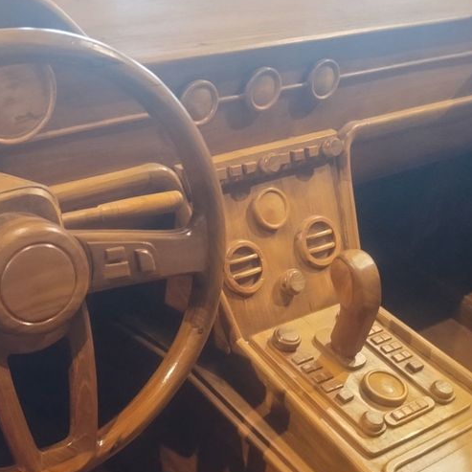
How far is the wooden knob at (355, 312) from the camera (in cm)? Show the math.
Endpoints: (353, 249), (351, 362)
Real size: about 14.9 cm
Size in pixels = sqrt((353 - 351)^2 + (362 - 249)^2) = 113 px
Focal length: about 710 px
Depth = focal length * real size / size in pixels = 710 * 14.9 / 113 = 93.6 cm
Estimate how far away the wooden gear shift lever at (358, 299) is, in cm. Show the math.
Endpoints: (354, 248), (352, 362)
Real size: about 15.0 cm
Size in pixels = sqrt((354 - 352)^2 + (362 - 248)^2) = 114 px
Depth = focal length * real size / size in pixels = 710 * 15.0 / 114 = 93.4 cm
